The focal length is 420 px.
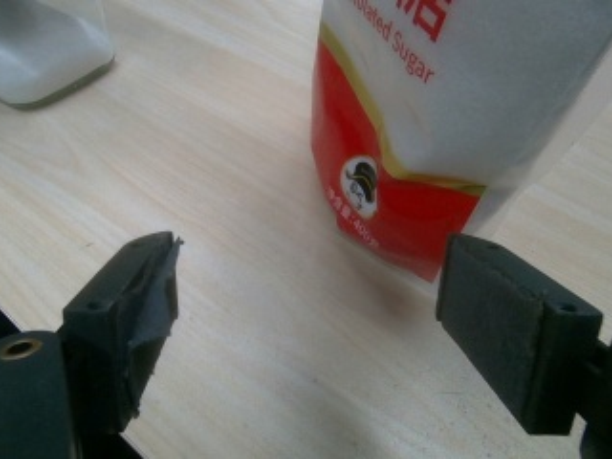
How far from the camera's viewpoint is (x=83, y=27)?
0.216m

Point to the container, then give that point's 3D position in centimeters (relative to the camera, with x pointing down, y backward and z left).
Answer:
(31, 48), at (-9.3, -19.9, 14.0)

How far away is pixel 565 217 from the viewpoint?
202 mm

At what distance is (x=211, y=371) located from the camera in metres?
0.141

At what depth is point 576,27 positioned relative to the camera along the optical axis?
0.079 metres

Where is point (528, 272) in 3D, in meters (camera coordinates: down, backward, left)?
(0.008, -0.084, -0.042)

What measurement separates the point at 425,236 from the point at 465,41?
62mm

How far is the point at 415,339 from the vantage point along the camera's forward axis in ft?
0.515

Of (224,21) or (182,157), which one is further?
(224,21)

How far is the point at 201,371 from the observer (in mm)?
140

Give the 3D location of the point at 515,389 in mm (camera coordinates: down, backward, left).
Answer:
(29, -79, -38)

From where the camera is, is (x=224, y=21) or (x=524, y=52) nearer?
(x=524, y=52)

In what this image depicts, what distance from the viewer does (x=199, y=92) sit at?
9.25 inches

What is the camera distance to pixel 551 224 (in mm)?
199

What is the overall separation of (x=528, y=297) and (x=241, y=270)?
0.366 feet

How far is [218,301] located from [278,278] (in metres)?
0.025

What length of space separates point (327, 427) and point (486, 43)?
0.382 feet

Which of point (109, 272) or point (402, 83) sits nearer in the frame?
point (109, 272)
